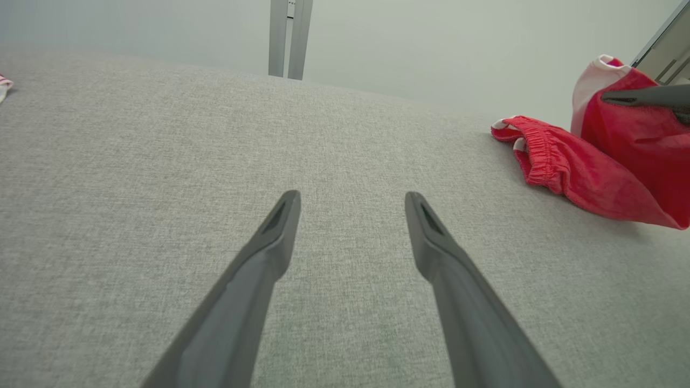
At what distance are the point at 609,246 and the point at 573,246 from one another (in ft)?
0.175

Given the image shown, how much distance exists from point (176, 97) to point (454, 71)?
26.28 inches

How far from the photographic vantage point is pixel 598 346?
0.528ft

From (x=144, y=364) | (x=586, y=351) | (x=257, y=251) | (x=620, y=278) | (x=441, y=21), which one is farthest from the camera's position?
(x=441, y=21)

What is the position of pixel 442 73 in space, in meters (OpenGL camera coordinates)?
(0.256, 0.295, -0.683)

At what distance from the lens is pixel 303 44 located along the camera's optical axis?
1.911 feet

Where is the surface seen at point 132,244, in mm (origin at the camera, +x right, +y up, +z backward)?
(-115, -32, -139)

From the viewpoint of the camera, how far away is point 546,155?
0.250 meters

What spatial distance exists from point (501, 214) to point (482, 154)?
0.305 ft

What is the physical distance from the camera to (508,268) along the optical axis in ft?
0.608

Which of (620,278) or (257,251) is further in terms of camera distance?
(620,278)

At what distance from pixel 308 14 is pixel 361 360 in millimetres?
615

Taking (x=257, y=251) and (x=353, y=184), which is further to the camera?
(x=353, y=184)

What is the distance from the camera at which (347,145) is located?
0.243m

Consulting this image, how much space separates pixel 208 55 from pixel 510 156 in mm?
602

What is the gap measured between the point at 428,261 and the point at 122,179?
191 mm

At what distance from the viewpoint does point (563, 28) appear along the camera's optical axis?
64.6 centimetres

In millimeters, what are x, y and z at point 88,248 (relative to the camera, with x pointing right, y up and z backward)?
(-134, -33, -132)

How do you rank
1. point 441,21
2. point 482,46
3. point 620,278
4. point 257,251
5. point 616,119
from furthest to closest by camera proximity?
point 482,46 > point 441,21 > point 616,119 > point 620,278 > point 257,251

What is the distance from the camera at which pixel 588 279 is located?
197 millimetres

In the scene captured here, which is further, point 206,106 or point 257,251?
point 206,106

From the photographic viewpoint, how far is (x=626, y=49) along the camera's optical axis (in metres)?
0.712

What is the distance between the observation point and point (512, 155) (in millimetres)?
311
